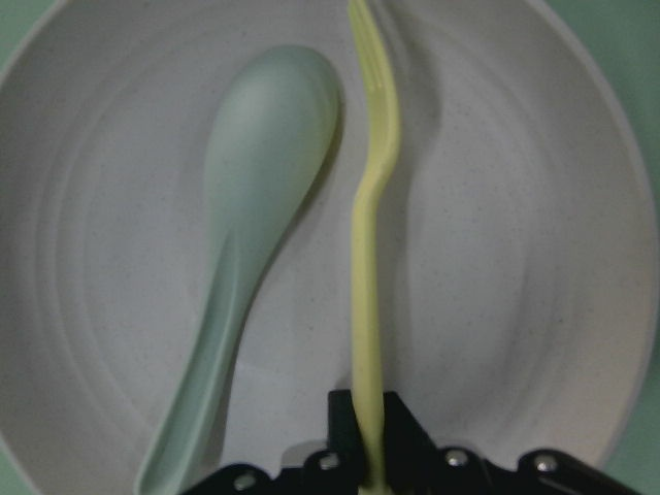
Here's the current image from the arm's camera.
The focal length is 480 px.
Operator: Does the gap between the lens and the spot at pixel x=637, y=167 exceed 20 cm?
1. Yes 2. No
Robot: 2. No
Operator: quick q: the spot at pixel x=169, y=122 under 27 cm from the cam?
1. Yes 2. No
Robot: 1. Yes
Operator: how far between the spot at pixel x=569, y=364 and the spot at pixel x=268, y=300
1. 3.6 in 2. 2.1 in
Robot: 1. 3.6 in
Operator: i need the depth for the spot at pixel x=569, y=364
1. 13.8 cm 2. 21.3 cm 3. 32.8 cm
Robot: 1. 13.8 cm
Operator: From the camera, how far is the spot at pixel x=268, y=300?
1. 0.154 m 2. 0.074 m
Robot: 1. 0.154 m
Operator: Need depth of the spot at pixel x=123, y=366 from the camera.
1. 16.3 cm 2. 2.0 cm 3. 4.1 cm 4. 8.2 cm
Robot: 1. 16.3 cm
